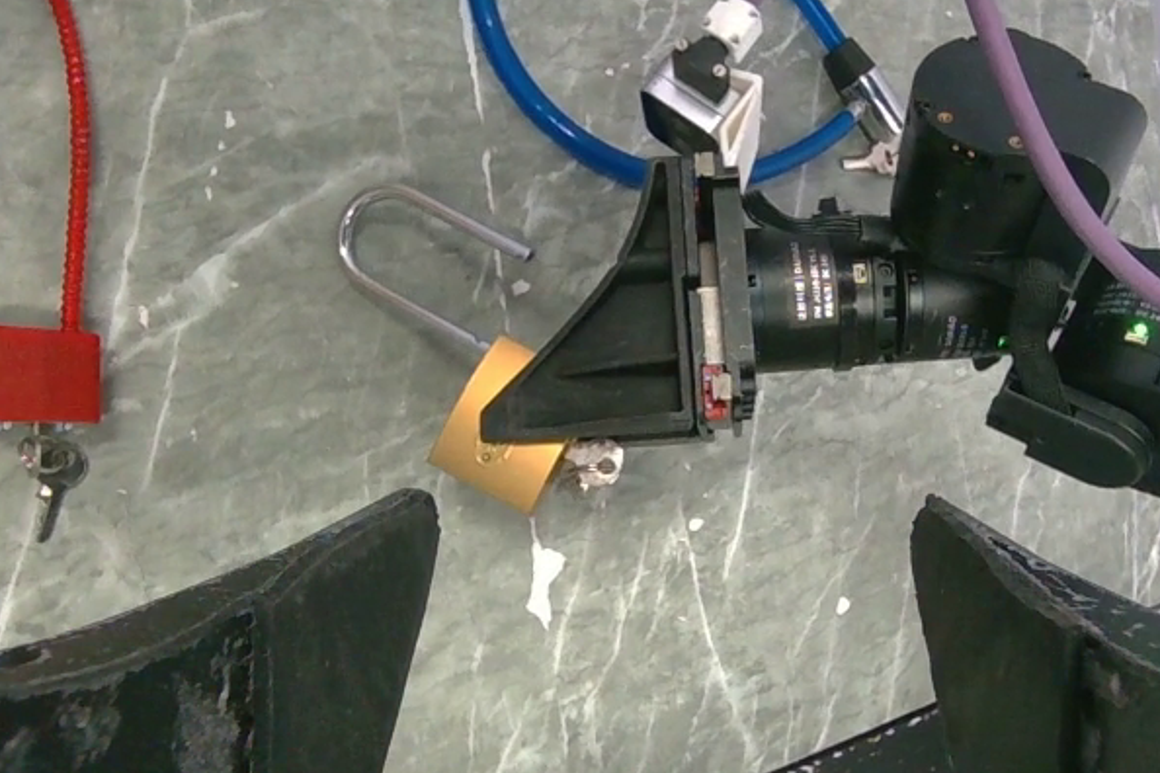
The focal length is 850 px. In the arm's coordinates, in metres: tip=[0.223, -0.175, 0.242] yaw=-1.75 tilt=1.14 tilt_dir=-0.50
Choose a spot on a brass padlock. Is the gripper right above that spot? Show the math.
Brass padlock: pixel (510, 471)
Spot straight below the gripper: (367, 521)
Gap right in the picture ≈ 0.041 m
Gap up in the picture ≈ 0.020 m
Picture right, in the arm's axes = (cos(yaw), sin(yaw)) = (cos(-1.75), sin(-1.75)) = (-0.178, -0.984)
Picture up, in the arm's axes = (-sin(yaw), cos(yaw)) = (0.984, -0.178)
Move = gap right × picture right + gap up × picture up = 0.041 × (-0.178, -0.984) + 0.020 × (0.984, -0.178) = (0.012, -0.044) m
New position = tip + move = (0.223, -0.175) + (0.012, -0.044) = (0.235, -0.219) m
Length of the move = √(0.012² + (-0.044)²) = 0.046 m
Lined up (within 0.02 m)? 0.046 ≥ 0.02, so no
